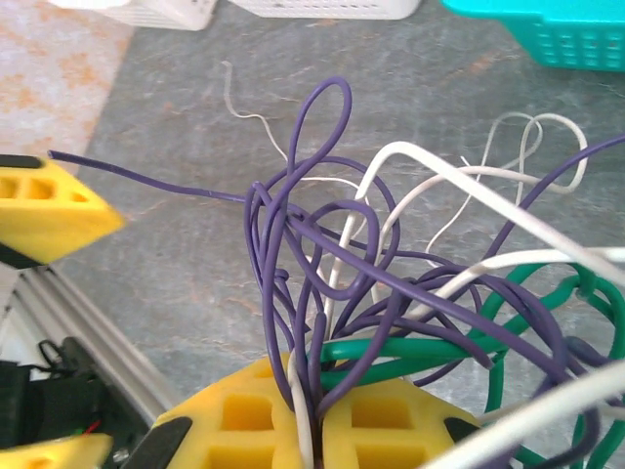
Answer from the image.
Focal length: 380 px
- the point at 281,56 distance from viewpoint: 39 centimeters
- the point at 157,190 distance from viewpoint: 46 centimeters
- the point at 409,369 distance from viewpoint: 8 centimeters
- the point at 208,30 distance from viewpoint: 47 centimeters
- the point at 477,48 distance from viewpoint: 28 centimeters
